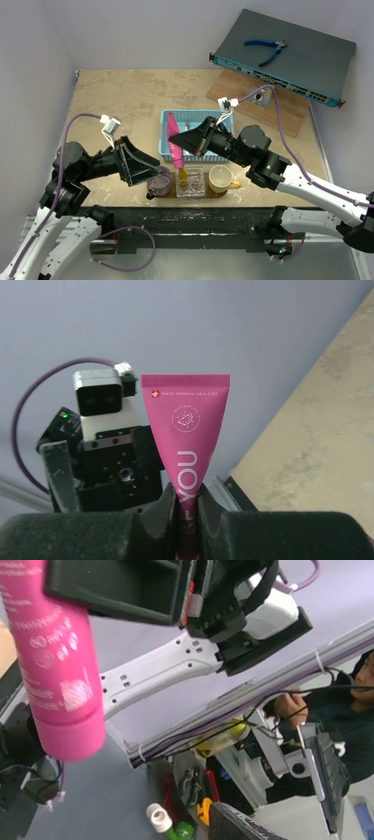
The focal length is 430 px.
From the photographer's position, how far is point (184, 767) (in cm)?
98.1

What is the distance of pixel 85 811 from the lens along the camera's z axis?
696mm

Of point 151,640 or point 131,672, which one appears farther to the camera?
point 151,640

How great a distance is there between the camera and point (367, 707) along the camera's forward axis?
1642mm

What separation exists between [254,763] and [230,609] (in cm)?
125.8

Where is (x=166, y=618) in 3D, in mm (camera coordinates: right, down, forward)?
(-10, -35, 193)

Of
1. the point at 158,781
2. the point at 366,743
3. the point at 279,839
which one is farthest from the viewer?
the point at 366,743

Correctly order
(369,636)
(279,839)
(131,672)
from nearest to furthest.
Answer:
(279,839) < (131,672) < (369,636)

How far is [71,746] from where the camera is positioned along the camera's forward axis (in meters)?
0.167

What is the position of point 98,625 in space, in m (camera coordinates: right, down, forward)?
(-0.171, -0.143, 0.821)

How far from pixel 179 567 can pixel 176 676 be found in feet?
1.234

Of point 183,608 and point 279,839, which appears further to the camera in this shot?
point 183,608

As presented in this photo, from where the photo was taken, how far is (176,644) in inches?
22.81

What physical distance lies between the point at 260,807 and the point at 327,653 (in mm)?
882

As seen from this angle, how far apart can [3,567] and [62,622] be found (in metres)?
0.025

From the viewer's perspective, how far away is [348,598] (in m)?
0.794

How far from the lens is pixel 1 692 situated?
66.1cm

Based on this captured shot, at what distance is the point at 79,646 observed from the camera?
14.8 centimetres

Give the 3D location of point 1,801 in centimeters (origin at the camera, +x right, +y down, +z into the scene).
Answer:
(-24.8, 13.6, 53.6)

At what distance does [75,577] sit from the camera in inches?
5.29

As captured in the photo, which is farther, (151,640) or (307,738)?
(151,640)

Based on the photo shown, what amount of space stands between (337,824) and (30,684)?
2.118ft
